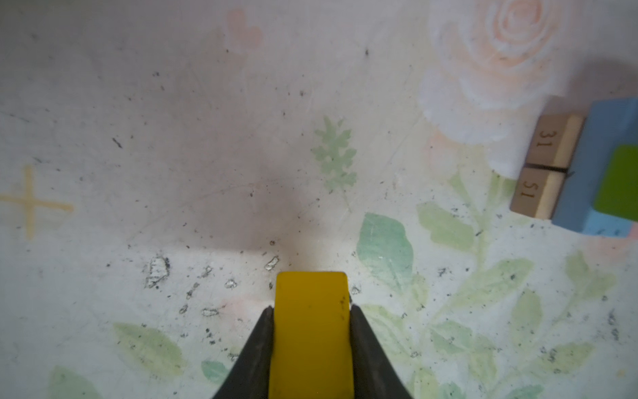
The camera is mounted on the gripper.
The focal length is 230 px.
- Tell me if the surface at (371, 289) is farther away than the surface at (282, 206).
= Yes
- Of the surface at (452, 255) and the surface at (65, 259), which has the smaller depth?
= surface at (65, 259)
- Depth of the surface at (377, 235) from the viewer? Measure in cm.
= 13.1
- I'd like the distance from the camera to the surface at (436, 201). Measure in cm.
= 13.2
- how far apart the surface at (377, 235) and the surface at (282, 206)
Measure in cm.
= 5.6
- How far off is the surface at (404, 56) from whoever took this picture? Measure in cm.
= 10.9
